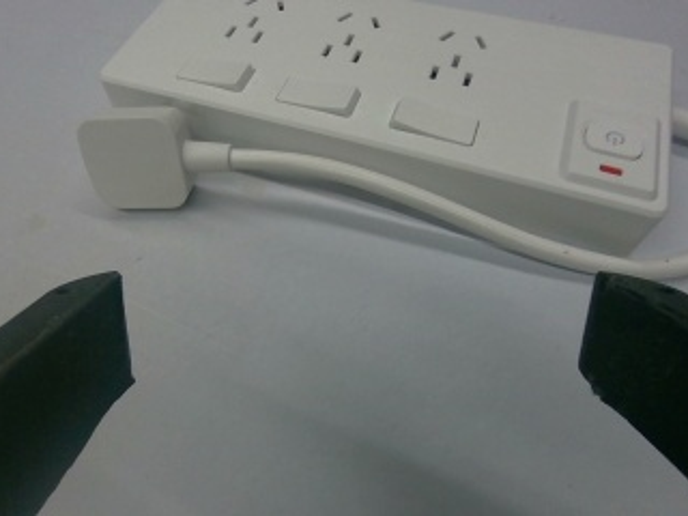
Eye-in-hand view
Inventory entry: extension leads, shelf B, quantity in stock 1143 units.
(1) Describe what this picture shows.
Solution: A white power strip with its cable and plug lies on a pale surface, with two dark gripper fingers at the left and right edges.
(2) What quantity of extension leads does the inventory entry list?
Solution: 1143 units
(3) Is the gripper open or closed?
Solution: The gripper is open.
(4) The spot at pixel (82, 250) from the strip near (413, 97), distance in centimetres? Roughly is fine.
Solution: 14 cm
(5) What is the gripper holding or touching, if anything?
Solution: Nothing
